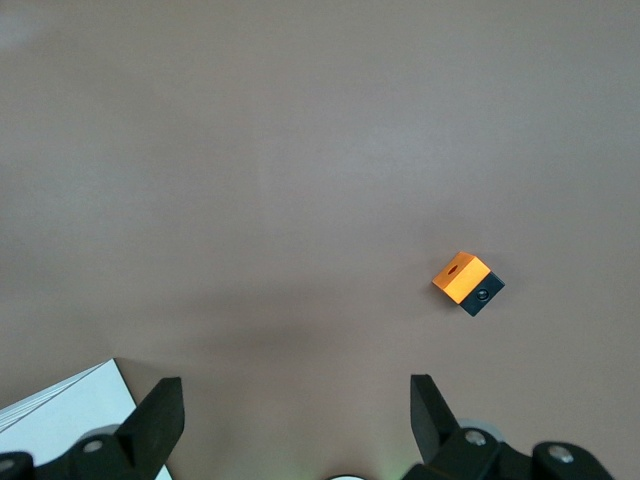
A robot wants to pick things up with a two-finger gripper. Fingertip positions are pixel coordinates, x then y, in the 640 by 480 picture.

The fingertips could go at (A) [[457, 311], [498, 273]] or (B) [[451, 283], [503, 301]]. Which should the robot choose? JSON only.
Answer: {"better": "A", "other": "finger_hits_object"}

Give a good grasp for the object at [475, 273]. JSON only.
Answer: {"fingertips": [[446, 301], [486, 263]]}

